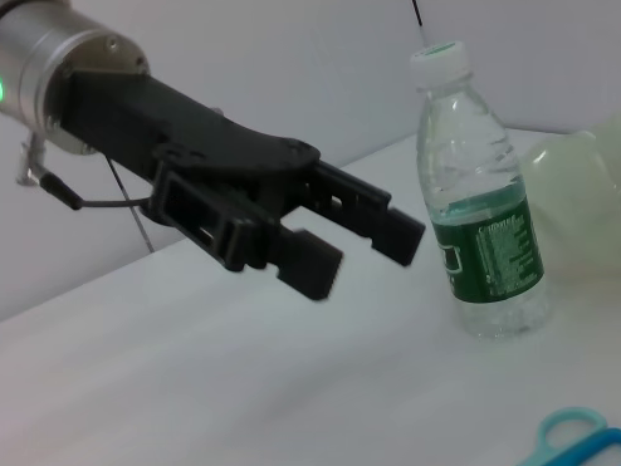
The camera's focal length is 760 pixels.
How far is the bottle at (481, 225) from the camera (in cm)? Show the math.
True size ≈ 17.9 cm
Endpoints: (439, 45), (508, 336)
Size in the image = √((508 - 439)² + (336 - 45)²) = 299 px
Distance from the camera = focal length × true size / size in the image = 760 × 17.9 / 299 = 45.5 cm
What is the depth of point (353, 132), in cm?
93.7
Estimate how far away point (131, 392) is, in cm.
55.1
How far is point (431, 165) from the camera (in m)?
0.437
